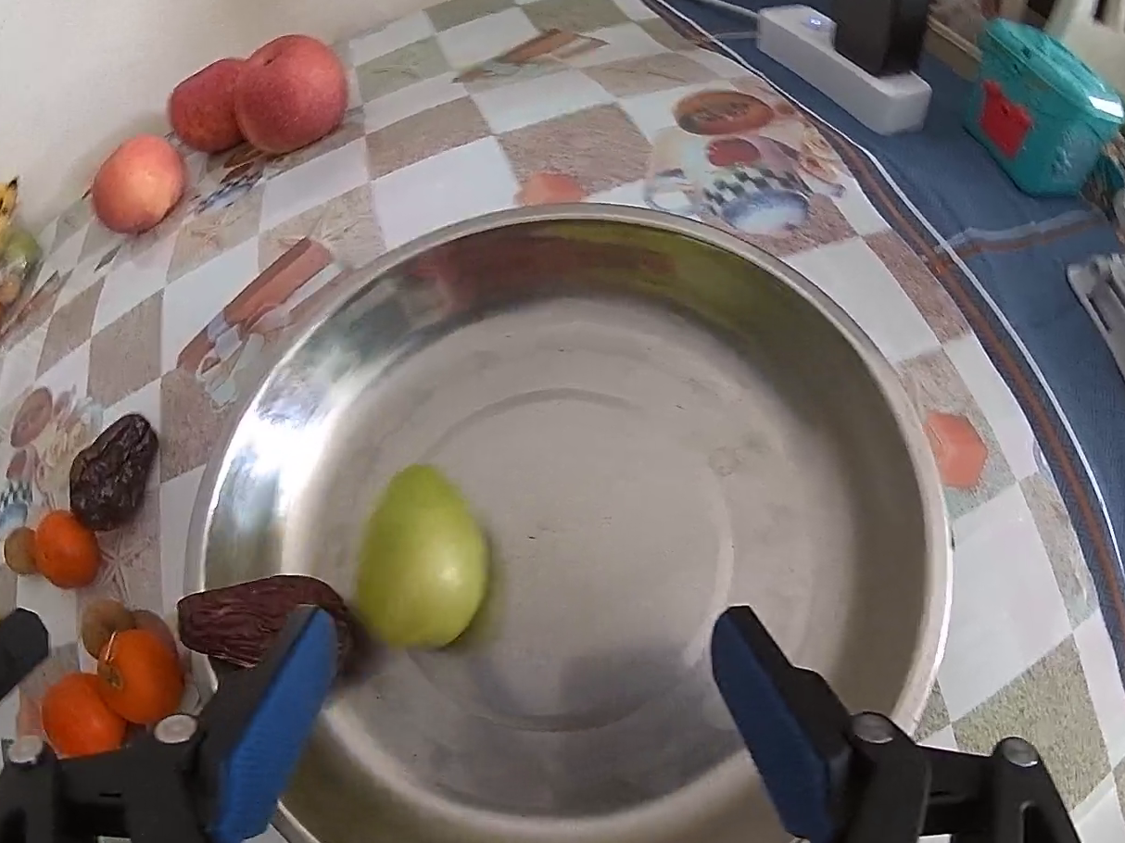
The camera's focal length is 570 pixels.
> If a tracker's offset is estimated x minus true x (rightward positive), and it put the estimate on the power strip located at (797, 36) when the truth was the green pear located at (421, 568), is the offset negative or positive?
Positive
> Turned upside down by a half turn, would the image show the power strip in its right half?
No
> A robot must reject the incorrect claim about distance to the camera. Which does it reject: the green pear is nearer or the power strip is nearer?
The power strip is nearer
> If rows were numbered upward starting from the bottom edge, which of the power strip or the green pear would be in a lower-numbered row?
The green pear
